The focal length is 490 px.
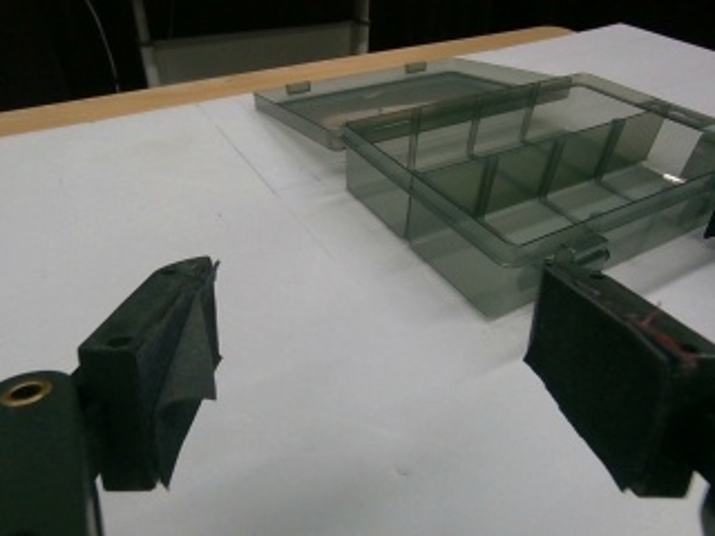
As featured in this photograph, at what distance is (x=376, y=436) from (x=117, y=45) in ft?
5.383

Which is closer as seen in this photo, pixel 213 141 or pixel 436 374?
pixel 436 374

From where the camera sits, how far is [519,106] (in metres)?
0.330

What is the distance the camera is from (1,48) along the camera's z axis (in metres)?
1.279

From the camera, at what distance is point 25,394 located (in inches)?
2.41

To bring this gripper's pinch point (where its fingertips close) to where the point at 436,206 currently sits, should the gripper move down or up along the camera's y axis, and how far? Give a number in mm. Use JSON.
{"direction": "up", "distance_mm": 34}

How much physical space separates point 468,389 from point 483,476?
1.35 inches

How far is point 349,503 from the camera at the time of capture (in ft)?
0.492

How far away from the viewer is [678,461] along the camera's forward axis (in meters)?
0.072

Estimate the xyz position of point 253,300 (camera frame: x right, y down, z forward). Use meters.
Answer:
(-0.047, 0.015, 0.216)

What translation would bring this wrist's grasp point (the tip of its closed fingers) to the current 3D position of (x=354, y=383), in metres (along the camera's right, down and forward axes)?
(-0.004, 0.036, 0.071)

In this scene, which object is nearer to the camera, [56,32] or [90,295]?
[90,295]

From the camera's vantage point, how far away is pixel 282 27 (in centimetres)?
161.5

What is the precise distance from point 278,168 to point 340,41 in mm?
1567

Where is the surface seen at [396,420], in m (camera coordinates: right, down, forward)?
(0.014, 0.055, 0.174)

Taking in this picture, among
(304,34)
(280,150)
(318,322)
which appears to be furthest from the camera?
(304,34)

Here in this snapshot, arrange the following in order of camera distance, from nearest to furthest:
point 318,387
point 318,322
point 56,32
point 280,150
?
1. point 318,387
2. point 318,322
3. point 280,150
4. point 56,32

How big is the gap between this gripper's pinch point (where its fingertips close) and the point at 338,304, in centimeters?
10.4

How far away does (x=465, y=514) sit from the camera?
0.150 metres

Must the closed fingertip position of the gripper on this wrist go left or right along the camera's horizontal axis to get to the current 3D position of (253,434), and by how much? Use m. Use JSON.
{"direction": "left", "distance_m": 0.038}

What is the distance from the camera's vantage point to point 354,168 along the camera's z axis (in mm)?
275

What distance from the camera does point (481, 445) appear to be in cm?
16.9

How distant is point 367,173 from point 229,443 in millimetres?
157

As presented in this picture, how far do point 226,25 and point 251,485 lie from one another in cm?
170.5

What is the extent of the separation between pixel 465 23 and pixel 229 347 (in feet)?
5.843

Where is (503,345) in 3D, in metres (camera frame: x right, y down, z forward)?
(0.060, 0.032, 0.205)

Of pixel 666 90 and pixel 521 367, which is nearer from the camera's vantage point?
pixel 521 367
